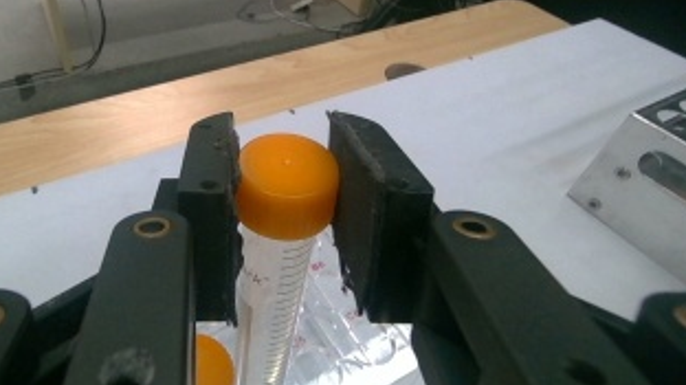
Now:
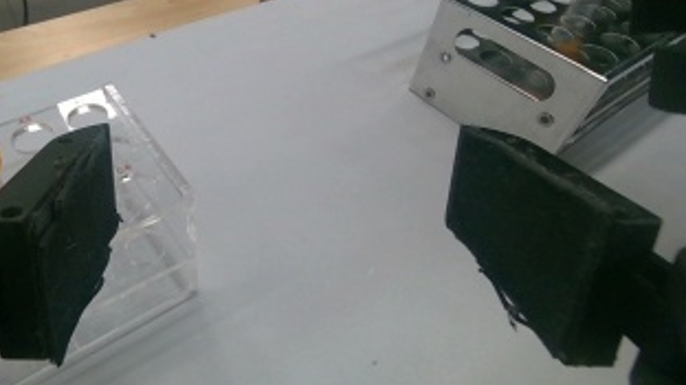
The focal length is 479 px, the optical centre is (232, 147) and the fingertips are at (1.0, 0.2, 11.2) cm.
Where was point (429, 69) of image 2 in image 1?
[598, 180]
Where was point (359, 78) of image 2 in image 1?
[510, 176]
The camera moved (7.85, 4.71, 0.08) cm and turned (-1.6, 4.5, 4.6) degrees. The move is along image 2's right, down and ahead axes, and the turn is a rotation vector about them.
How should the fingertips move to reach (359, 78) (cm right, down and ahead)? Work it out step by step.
In image 1: (510, 176)
Lens distortion: small
Corrected for the turn = (510, 176) rotated by (1.6, -4.5, -4.6) degrees = (463, 142)
Shift in x = 463 − 359 = 104 px
Pixels from centre = 463 − 232 = 231 px
Depth = (focal length × move right − pixels from centre × move ahead) ÷ shift = (479 × 7.85 − 231 × 0.08) ÷ 104 = (3760.15 − 18.48) ÷ 104 = 3741.67 ÷ 104 = 36.0 cm
Right of the camera = (x − centre x) × depth ÷ focal length = (359 − 232) × 36.0 ÷ 479 = 9.5 cm
Down from the camera = (y − centre y) × depth ÷ focal length = (78 − 147) × 36.0 ÷ 479 = -5.2 cm
Offset = (right, down, depth) − fingertips = (9.5, -5.2, 36.0) − (1.0, 0.2, 11.2) = (8.5, -5.4, 24.8) cm
Would the fingertips close on that exact spot? no
